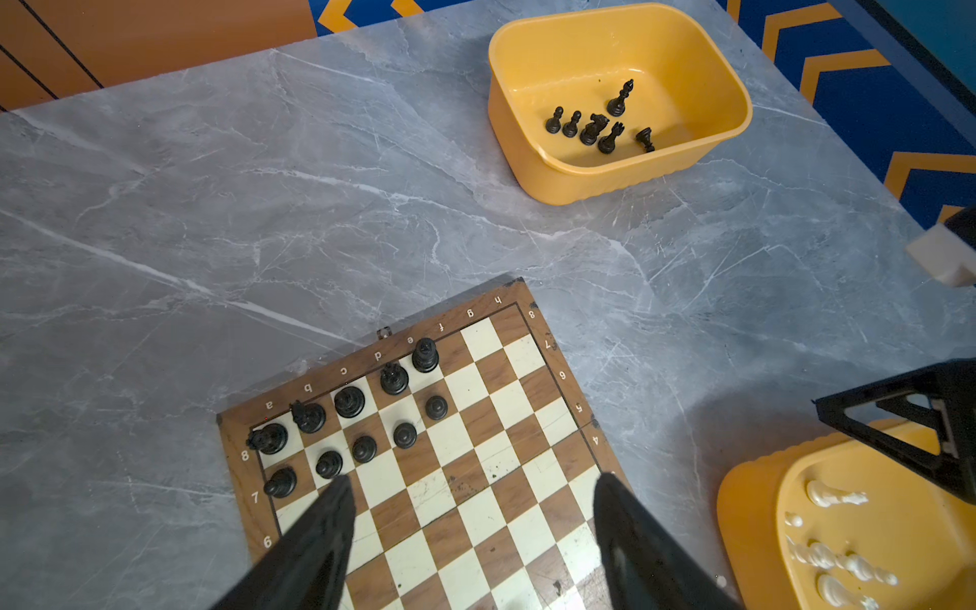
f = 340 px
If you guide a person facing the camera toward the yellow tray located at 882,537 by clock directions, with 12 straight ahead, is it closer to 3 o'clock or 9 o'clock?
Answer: 9 o'clock
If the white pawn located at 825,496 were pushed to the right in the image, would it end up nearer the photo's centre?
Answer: no
